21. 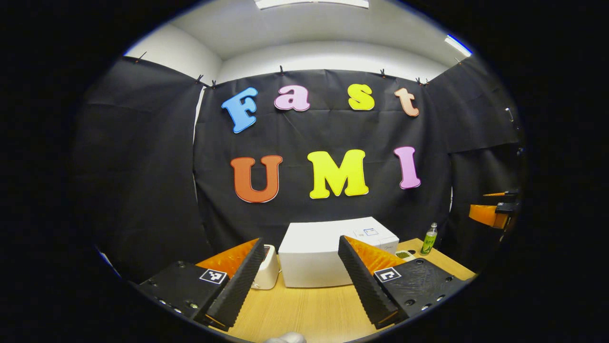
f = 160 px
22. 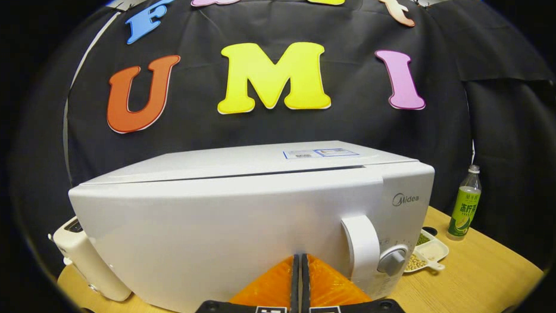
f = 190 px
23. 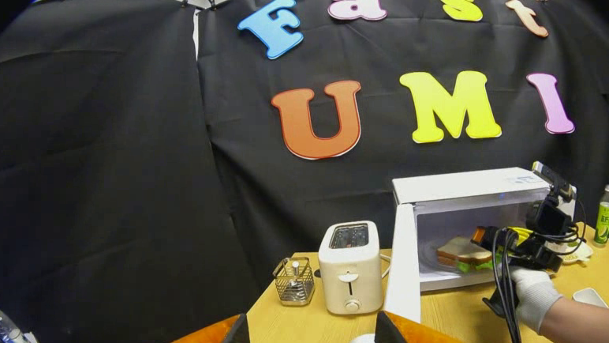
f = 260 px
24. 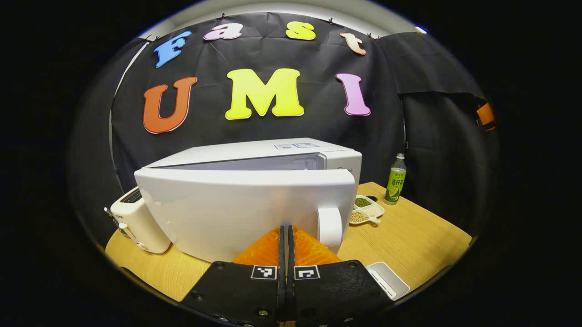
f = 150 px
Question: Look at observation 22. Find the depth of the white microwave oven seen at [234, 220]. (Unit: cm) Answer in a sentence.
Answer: It's 11.9 cm away.

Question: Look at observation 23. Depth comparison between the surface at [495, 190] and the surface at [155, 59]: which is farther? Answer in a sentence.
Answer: It would be the surface at [155, 59].

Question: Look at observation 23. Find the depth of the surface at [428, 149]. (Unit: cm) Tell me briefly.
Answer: Roughly 75.5 cm.

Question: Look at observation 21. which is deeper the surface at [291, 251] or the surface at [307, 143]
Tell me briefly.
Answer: Probably the surface at [307, 143].

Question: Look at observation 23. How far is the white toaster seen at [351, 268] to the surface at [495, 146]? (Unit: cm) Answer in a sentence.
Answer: I'd say 71.4 cm.

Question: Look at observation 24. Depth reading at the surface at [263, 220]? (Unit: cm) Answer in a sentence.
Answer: The camera is 13.4 cm from the surface at [263, 220].

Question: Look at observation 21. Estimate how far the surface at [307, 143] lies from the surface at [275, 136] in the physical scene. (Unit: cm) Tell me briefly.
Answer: Just about 17.9 cm.

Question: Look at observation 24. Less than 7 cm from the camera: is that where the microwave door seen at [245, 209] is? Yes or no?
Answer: no

